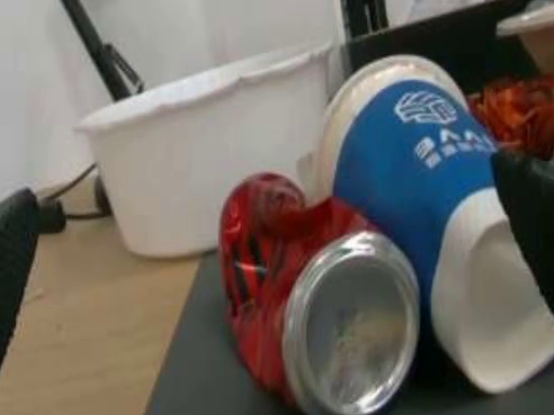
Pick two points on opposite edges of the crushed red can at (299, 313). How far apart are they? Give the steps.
Real size ≈ 7.9 cm
Endpoints: (256, 379), (364, 217)
Size in pixels = √((364 − 256)² + (379 − 217)²) = 195 px
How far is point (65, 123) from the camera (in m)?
0.83
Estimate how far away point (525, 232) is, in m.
0.10
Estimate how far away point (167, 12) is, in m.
0.78
